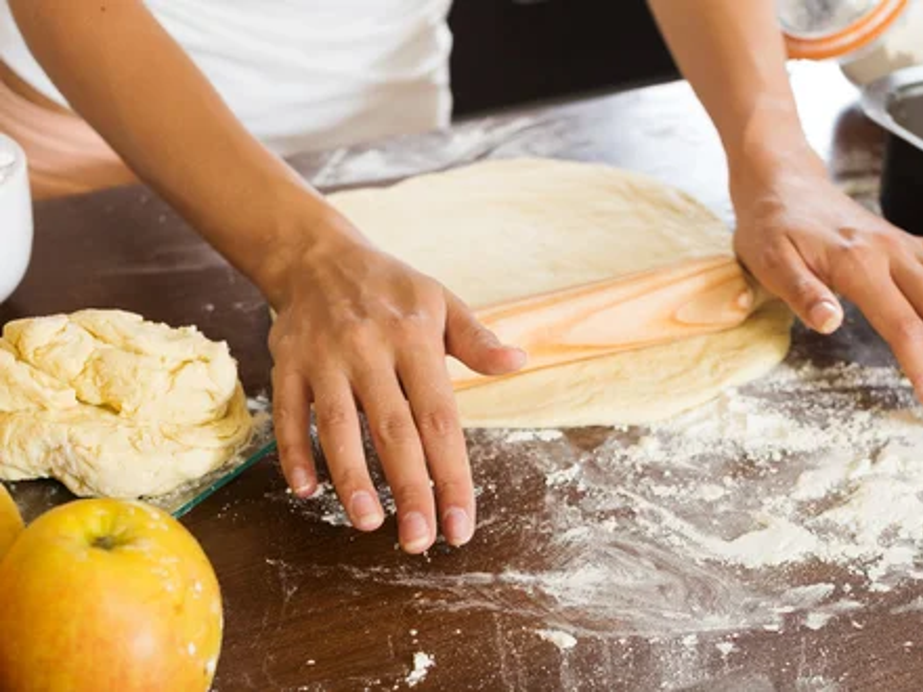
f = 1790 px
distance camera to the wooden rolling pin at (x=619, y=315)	97.5 centimeters
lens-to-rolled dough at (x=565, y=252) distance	107.6 centimeters
